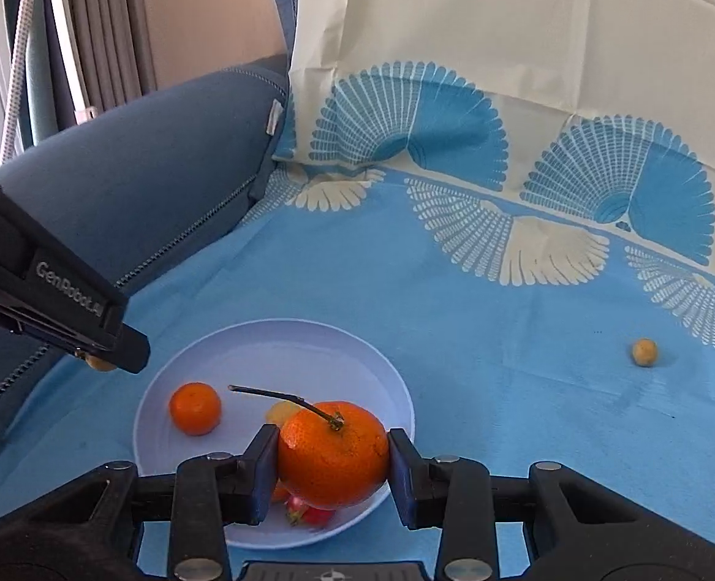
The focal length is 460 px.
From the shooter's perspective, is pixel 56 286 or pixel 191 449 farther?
pixel 191 449

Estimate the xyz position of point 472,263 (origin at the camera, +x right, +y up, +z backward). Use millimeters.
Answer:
(121, 29, -472)

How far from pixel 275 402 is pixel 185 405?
6.7cm

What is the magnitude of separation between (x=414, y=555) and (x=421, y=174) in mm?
450

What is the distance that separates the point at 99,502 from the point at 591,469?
0.320 meters

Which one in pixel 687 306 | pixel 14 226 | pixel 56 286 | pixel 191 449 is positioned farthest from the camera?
pixel 687 306

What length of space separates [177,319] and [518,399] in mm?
308

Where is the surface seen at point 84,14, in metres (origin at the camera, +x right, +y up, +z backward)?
(-0.521, 0.561, -0.665)

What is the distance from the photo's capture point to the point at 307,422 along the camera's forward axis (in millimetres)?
123

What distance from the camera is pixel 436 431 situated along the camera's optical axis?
1.043ft

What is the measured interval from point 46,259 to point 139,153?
35.3cm

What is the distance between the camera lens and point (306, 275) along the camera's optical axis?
453mm

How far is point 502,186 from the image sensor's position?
21.70 inches

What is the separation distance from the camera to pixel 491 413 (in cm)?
33.0

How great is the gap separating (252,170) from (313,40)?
19.6 cm

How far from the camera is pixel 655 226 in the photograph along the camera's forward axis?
491mm

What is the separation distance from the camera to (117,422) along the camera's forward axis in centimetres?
30.7

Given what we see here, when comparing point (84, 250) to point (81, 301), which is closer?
point (81, 301)

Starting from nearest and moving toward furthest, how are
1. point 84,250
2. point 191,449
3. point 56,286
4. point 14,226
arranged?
point 14,226
point 56,286
point 191,449
point 84,250

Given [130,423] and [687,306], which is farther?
[687,306]

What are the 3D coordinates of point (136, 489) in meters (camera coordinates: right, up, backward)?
(-0.045, -0.040, -0.080)

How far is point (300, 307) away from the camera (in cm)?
41.9

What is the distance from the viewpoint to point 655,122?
1.464 feet
